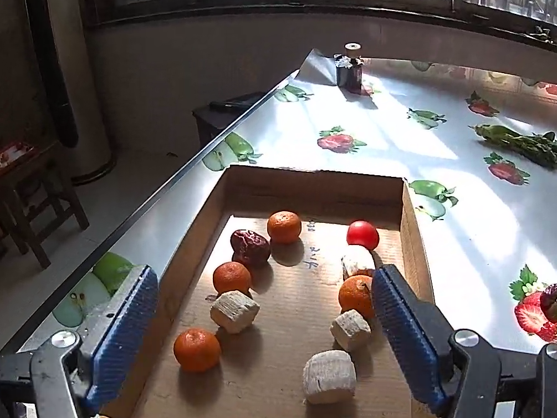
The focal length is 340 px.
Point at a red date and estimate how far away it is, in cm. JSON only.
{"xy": [249, 248], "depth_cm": 29.6}
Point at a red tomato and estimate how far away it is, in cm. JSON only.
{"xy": [363, 235], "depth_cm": 29.9}
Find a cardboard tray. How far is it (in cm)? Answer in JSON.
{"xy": [312, 187], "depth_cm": 37.7}
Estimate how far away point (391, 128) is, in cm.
53.9
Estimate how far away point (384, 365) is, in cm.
21.3
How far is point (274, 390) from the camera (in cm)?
20.5
